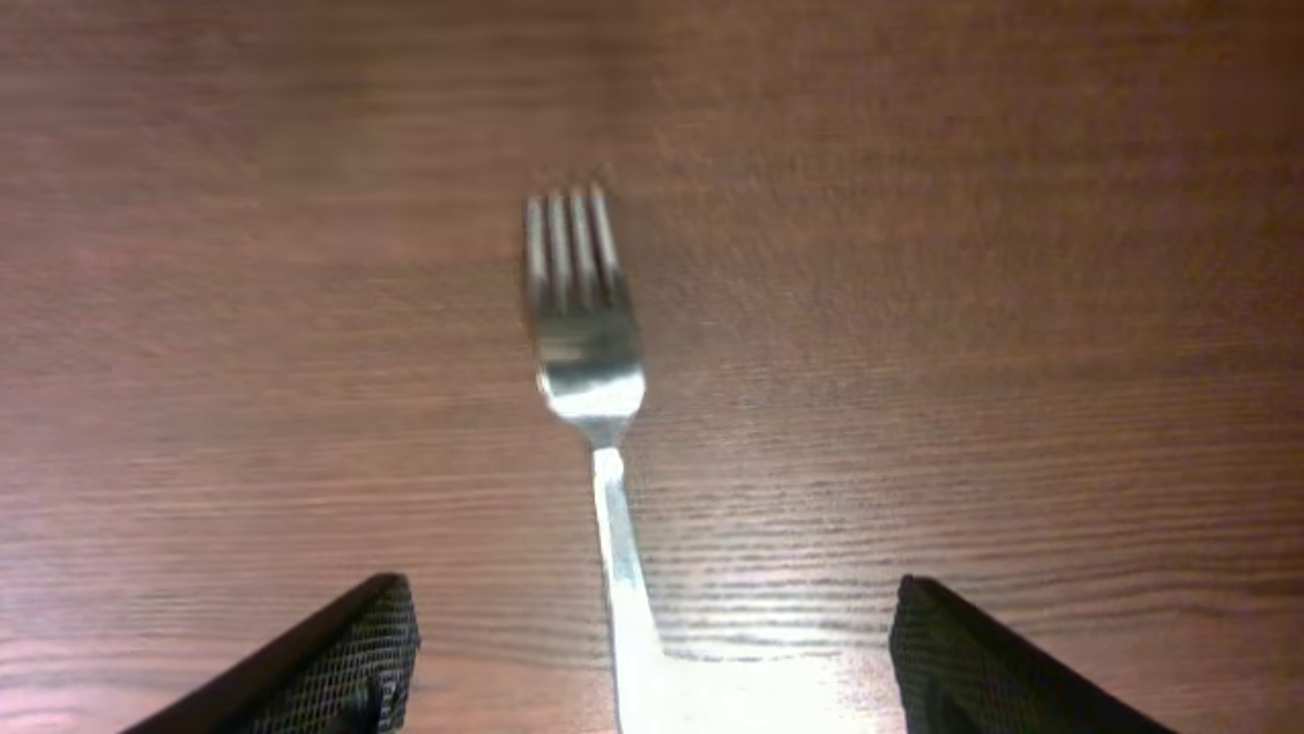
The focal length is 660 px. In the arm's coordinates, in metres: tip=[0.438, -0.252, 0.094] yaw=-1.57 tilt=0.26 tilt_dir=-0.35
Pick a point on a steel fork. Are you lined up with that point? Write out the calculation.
Steel fork: at (589, 408)
Where the gripper would land: (616, 426)
Error right in the picture ≈ -0.007 m
Error up in the picture ≈ 0.008 m
Picture right, in the arm's axes = (cos(yaw), sin(yaw)) = (cos(-1.57), sin(-1.57)) = (0.001, -1.000)
Picture up, in the arm's axes = (-sin(yaw), cos(yaw)) = (1.000, 0.001)
Move = error right × picture right + error up × picture up = -0.007 × (0.001, -1.000) + 0.008 × (1.000, 0.001) = (0.008, 0.007) m
New position = tip + move = (0.438, -0.252) + (0.008, 0.007) = (0.446, -0.245) m
Distance to move = √(0.008² + 0.007²) = 0.011 m
Lined up (within 0.02 m)? 0.011 < 0.02, so yes
